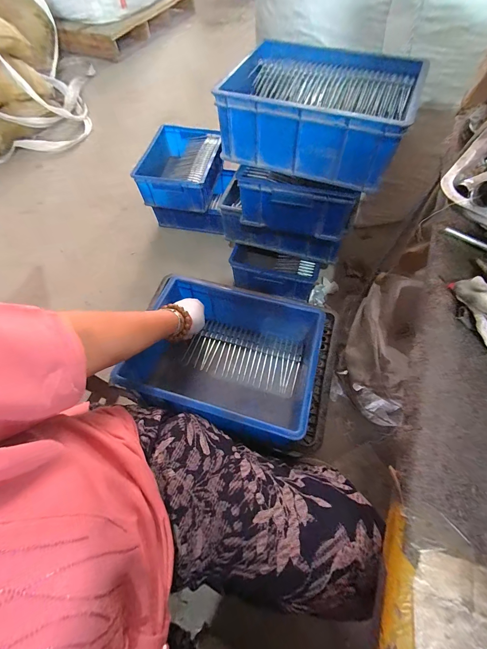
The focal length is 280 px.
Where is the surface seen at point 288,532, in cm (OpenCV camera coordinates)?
(4.9, 22.5, 30.0)

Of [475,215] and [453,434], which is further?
[475,215]

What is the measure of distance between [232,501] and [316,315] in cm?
36.6

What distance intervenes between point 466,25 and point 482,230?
647 mm

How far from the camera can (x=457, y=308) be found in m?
0.31

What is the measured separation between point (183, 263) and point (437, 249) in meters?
0.98

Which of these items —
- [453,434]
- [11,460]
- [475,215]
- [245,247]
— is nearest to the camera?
[11,460]

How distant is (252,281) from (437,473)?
749 millimetres

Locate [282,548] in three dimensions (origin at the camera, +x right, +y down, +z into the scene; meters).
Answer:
(0.041, 0.240, 0.296)

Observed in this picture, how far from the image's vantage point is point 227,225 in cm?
90.7

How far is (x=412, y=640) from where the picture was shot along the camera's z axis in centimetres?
19.2

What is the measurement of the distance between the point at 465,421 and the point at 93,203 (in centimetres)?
148.8

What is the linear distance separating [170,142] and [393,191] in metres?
0.88

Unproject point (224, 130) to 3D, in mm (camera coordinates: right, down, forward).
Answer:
(-44, -452, 645)

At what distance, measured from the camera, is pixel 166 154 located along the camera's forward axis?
3.755 ft

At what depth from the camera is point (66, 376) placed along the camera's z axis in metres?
0.26

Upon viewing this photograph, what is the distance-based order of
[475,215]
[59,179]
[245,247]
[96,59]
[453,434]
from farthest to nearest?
[96,59], [59,179], [245,247], [475,215], [453,434]

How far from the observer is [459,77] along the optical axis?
0.69 meters

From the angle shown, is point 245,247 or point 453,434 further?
point 245,247

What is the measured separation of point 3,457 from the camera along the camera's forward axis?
0.18 metres

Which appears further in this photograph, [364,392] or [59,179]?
[59,179]

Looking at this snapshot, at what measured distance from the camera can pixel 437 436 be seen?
0.25m

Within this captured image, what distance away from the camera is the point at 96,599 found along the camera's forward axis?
8.30 inches
